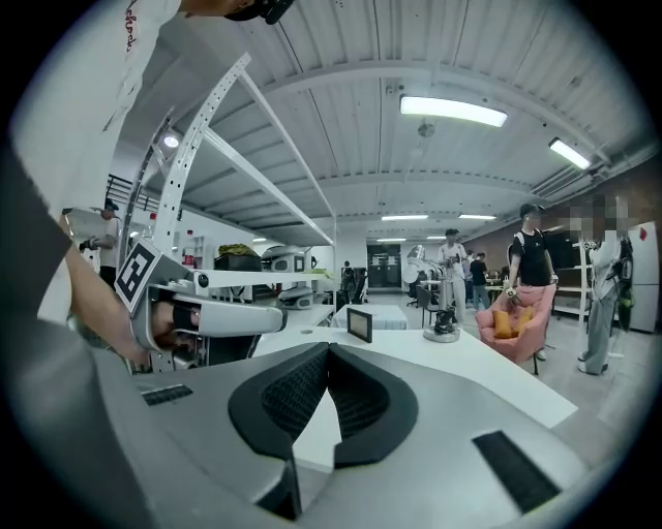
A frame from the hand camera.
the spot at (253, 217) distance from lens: 105.6 cm
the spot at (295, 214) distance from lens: 99.7 cm
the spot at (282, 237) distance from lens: 159.1 cm
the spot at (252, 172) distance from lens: 54.3 cm
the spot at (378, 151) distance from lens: 207.8 cm
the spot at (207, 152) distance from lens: 37.4 cm
